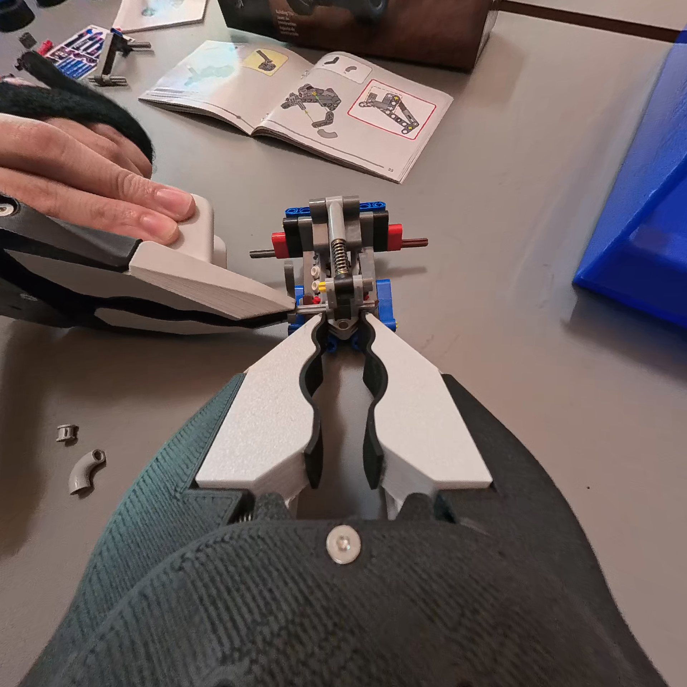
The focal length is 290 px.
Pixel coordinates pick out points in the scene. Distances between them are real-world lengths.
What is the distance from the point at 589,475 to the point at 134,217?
230 mm

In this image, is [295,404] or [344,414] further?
[344,414]

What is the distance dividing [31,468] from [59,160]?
0.156 m

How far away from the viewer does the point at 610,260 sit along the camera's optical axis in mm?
125

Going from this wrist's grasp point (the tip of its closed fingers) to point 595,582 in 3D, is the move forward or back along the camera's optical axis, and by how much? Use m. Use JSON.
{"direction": "back", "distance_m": 0.104}

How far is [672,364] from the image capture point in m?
0.148

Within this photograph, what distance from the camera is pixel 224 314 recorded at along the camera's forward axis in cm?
12.8

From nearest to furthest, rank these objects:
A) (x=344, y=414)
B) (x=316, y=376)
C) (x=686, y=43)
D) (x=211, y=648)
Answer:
(x=211, y=648)
(x=316, y=376)
(x=344, y=414)
(x=686, y=43)

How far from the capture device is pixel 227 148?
0.237 meters

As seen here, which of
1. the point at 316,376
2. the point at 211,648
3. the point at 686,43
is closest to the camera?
the point at 211,648

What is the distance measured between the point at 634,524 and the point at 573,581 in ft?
0.405

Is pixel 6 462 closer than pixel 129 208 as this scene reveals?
No

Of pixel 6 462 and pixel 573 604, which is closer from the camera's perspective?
pixel 573 604

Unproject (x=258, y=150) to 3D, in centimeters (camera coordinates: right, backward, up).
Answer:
(-6.9, -23.4, 15.6)

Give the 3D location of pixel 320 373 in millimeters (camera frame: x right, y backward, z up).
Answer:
(-9, -117, -12)

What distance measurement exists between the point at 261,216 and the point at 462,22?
0.215m

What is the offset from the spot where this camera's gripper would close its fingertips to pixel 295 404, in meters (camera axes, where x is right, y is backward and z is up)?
(-0.014, 0.070, -0.032)

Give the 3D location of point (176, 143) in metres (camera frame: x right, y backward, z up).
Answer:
(-0.141, -0.244, 0.169)

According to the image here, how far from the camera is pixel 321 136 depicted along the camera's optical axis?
0.733 ft

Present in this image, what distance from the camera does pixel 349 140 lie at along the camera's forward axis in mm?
223

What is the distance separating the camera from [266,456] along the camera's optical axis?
68 mm

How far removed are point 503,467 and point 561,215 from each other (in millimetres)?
195

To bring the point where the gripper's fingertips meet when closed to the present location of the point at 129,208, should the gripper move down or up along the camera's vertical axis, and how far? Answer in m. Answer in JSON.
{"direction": "up", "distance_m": 0.041}

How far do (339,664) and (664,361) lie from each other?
0.667 feet

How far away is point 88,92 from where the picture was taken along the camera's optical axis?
0.480 feet

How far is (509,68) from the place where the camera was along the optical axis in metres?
0.245

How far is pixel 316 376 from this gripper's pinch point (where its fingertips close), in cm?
5.4
